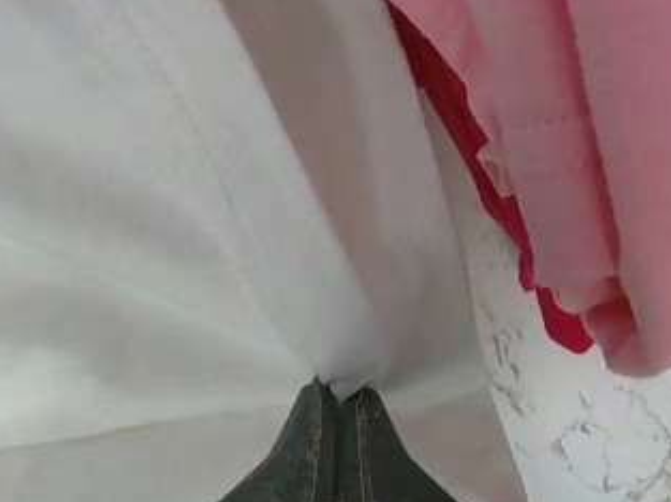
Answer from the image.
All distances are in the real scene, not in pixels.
Euclidean distance the point at [494, 74] to the point at [31, 470]	18 centimetres
3D distance between the point at [597, 104] and the point at [63, 136]	13 centimetres
which nearer the point at [260, 213] or the point at [597, 104]	the point at [597, 104]
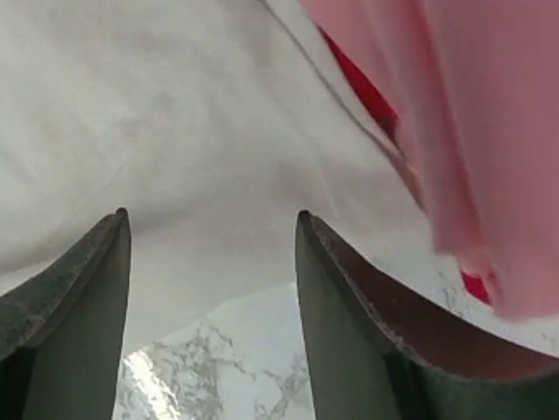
Euclidean distance the point at [35, 158] to the point at [377, 357]	23 centimetres
3D distance between the point at [271, 362] and the point at [483, 125]	15 centimetres
which nearer the point at [98, 110] or the point at [483, 125]	the point at [483, 125]
